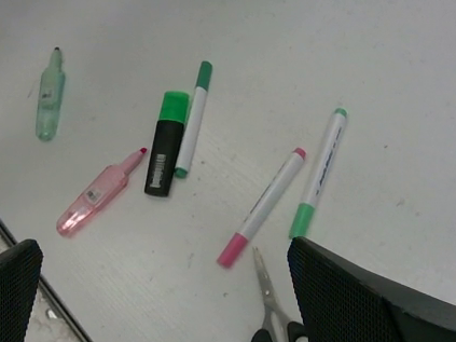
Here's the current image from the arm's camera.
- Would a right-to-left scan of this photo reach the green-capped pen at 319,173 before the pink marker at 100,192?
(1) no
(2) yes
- 2
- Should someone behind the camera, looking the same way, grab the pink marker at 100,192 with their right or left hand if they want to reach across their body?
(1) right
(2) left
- 1
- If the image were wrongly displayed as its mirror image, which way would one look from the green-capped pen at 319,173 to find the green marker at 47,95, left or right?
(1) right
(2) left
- 1
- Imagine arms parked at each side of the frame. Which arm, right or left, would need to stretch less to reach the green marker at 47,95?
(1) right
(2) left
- 2
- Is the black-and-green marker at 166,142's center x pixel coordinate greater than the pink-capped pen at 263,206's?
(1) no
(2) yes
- 1
